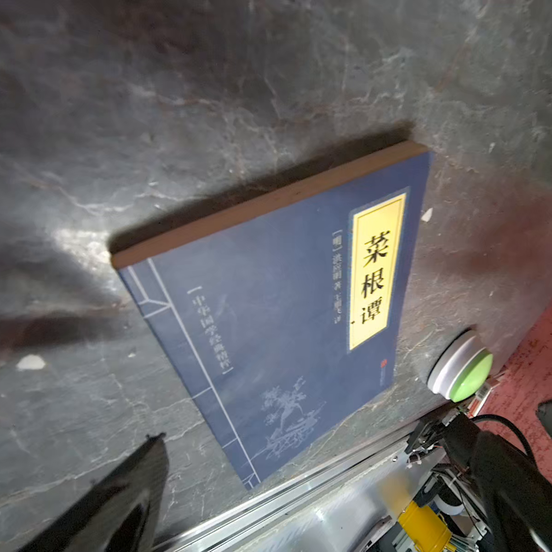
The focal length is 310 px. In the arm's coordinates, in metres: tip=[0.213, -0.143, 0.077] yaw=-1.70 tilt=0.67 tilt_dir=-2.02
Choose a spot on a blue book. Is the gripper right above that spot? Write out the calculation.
Blue book: pixel (267, 290)
Going straight down, the gripper lands at: (240, 331)
Gap right in the picture ≈ 0.014 m
Gap up in the picture ≈ 0.014 m
Picture right, in the arm's axes = (cos(yaw), sin(yaw)) = (cos(-1.70), sin(-1.70)) = (-0.129, -0.992)
Picture up, in the arm's axes = (-sin(yaw), cos(yaw)) = (0.992, -0.129)
Move = gap right × picture right + gap up × picture up = 0.014 × (-0.129, -0.992) + 0.014 × (0.992, -0.129) = (0.012, -0.016) m
Goal = tip + move = (0.213, -0.143) + (0.012, -0.016) = (0.225, -0.159) m
Length of the move = √(0.012² + (-0.016)²) = 0.02000 m
Lined up (within 0.02 m)? 0.02000 ≥ 0.02, so no
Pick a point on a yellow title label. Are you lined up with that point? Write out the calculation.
Yellow title label: pixel (377, 221)
Going straight down, the gripper lands at: (240, 331)
Gap right in the picture ≈ 0.072 m
Gap up in the picture ≈ 0.026 m
Picture right, in the arm's axes = (cos(yaw), sin(yaw)) = (cos(-1.70), sin(-1.70)) = (-0.129, -0.992)
Picture up, in the arm's axes = (-sin(yaw), cos(yaw)) = (0.992, -0.129)
Move = gap right × picture right + gap up × picture up = 0.072 × (-0.129, -0.992) + 0.026 × (0.992, -0.129) = (0.017, -0.075) m
Goal = tip + move = (0.213, -0.143) + (0.017, -0.075) = (0.230, -0.218) m
Length of the move = √(0.017² + (-0.075)²) = 0.077 m
Lined up (within 0.02 m)? 0.077 ≥ 0.02, so no
